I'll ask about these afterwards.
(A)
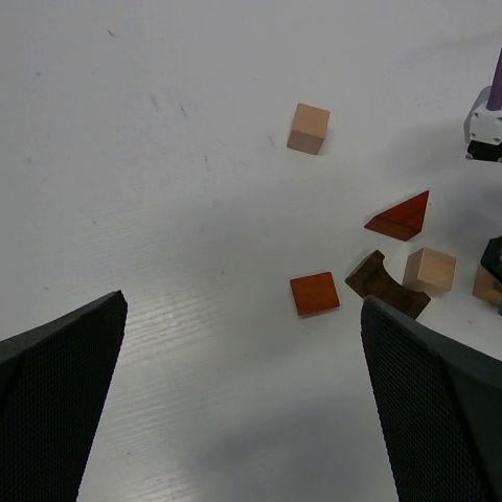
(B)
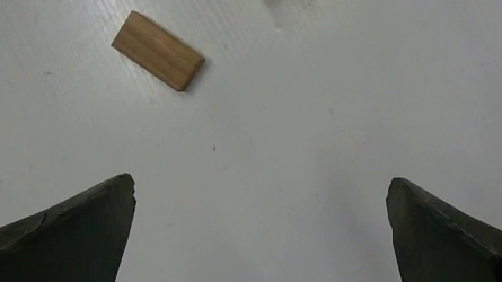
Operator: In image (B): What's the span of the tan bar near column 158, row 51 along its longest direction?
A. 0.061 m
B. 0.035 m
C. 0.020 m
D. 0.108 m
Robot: A
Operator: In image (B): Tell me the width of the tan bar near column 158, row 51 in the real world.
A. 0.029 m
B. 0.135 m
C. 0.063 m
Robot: A
